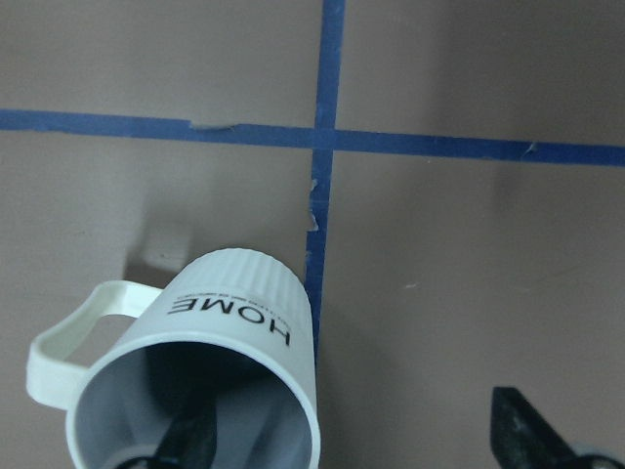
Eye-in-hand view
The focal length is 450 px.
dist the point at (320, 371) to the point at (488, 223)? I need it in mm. 117 mm.
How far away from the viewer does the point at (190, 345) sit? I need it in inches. 9.2 in.
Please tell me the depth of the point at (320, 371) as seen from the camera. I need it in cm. 24.6 cm.
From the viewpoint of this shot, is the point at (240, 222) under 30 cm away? Yes.
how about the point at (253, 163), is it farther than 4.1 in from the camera Yes.
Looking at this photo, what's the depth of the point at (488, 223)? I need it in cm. 22.2 cm.
